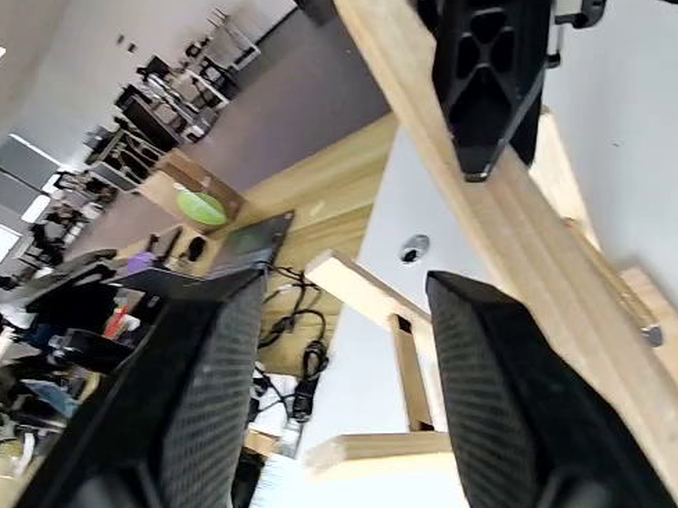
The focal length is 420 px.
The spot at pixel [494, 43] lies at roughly 12.8 centimeters from the camera.
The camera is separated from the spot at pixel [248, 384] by 8.6 centimeters.
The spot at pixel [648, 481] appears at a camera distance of 4.8 centimeters.
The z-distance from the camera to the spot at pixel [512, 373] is 5.9 centimeters.
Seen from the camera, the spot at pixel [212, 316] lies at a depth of 7.0 centimeters.
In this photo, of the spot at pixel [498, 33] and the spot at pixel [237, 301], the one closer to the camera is the spot at pixel [237, 301].
